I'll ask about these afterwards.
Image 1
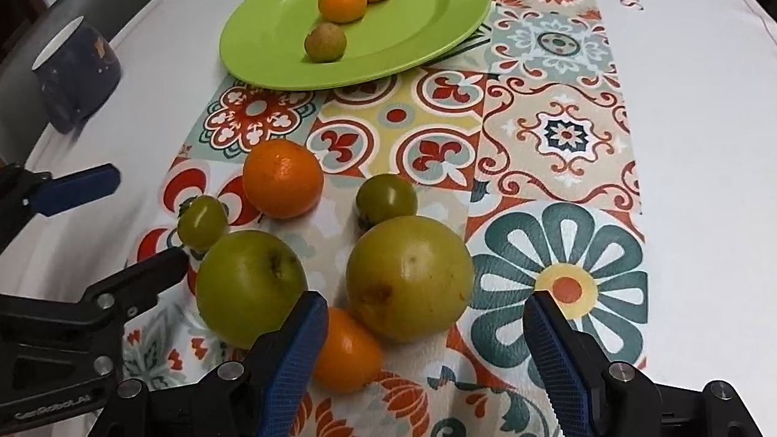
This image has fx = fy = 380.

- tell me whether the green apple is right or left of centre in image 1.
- left
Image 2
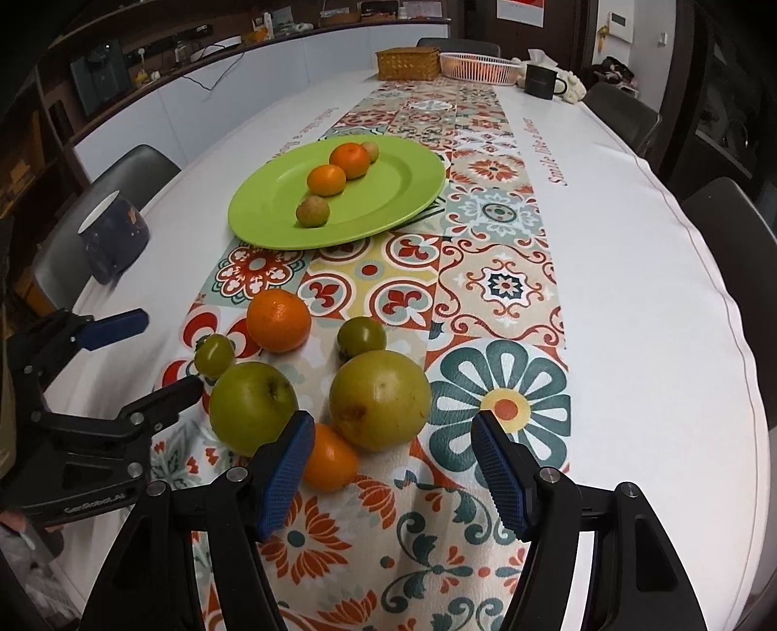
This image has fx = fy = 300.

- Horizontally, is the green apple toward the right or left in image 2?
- left
